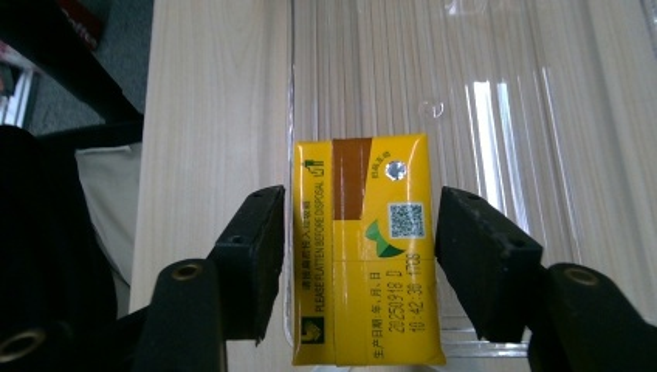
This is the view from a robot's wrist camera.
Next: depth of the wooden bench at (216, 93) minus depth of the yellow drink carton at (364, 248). 146mm
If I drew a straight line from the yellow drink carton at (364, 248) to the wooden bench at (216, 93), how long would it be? 190mm
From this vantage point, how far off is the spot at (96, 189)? 321mm
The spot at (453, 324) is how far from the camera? 190mm
